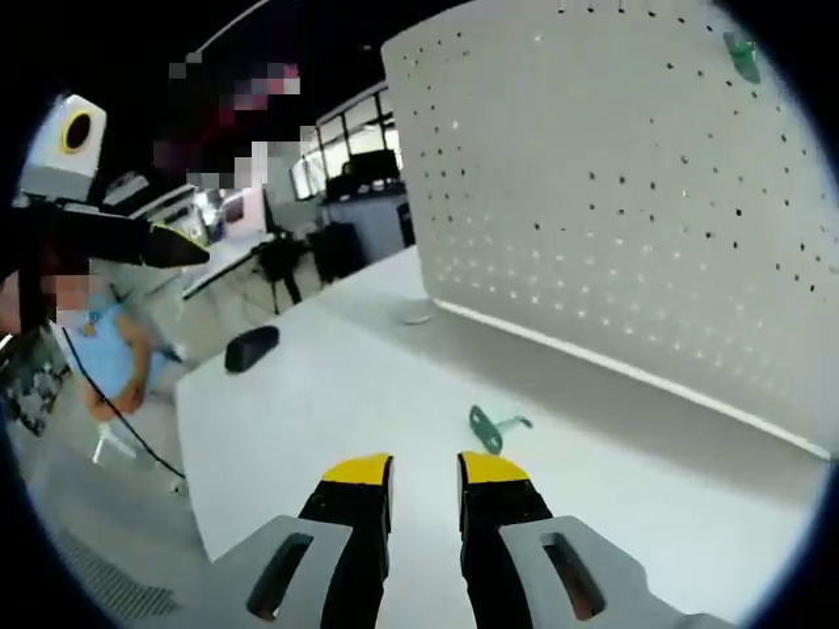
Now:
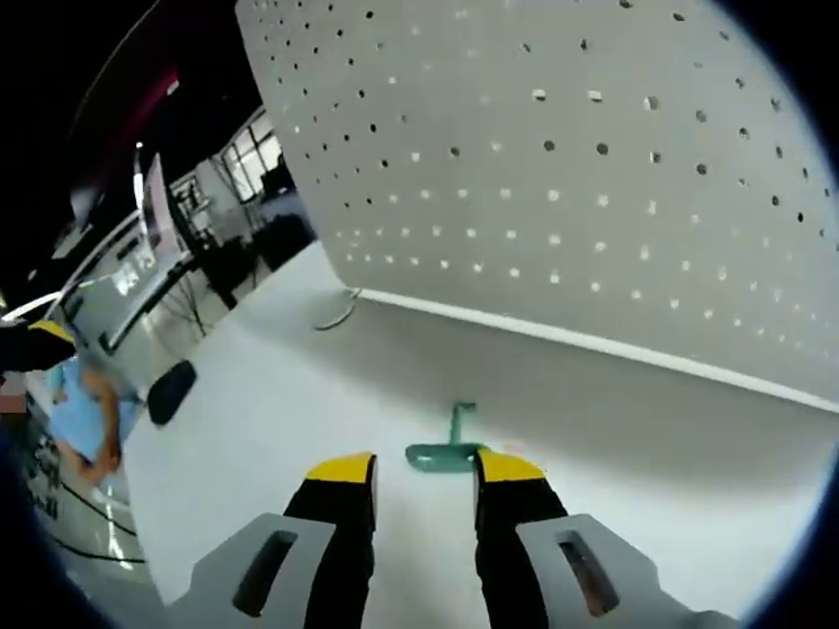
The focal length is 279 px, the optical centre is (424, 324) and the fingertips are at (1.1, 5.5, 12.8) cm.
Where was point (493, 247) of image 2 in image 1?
[551, 287]
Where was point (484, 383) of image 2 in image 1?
[537, 386]
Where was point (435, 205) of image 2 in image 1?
[516, 254]
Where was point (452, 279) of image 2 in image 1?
[516, 306]
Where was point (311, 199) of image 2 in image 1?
[422, 230]
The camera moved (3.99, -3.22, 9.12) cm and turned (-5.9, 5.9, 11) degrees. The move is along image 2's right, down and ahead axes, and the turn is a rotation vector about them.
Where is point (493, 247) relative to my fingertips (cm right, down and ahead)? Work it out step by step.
In image 1: (551, 287)
Lens distortion: too large to triangulate
Estimated depth ≈ 16.0 cm
Right of the camera ≈ 4.2 cm
Down from the camera ≈ -4.7 cm
From the fingertips = (right, down, depth) - fingertips = (4.2, -4.7, 16.0) - (1.1, 5.5, 12.8) = (3.1, -10.2, 3.2) cm
Between the fingers? no
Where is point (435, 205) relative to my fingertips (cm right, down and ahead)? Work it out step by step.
In image 1: (516, 254)
Lens distortion: too large to triangulate
Estimated depth ≈ 16.1 cm
Right of the camera ≈ 0.7 cm
Down from the camera ≈ -7.4 cm
From the fingertips = (right, down, depth) - fingertips = (0.7, -7.4, 16.1) - (1.1, 5.5, 12.8) = (-0.4, -12.9, 3.3) cm
Between the fingers? no
